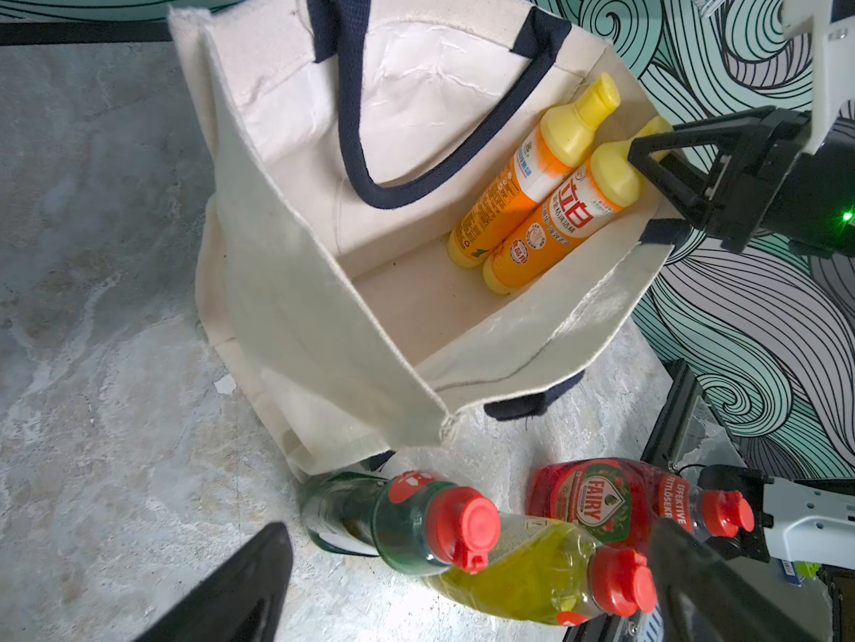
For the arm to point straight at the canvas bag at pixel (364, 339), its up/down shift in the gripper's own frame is 2.9 cm up.
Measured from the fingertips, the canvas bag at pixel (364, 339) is 6.5 cm away.
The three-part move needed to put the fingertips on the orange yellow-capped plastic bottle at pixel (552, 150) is 7.5 cm right, 7.5 cm up and 29.3 cm forward.
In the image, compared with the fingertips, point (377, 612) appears lower.
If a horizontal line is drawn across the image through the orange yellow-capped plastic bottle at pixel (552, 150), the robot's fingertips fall below it.
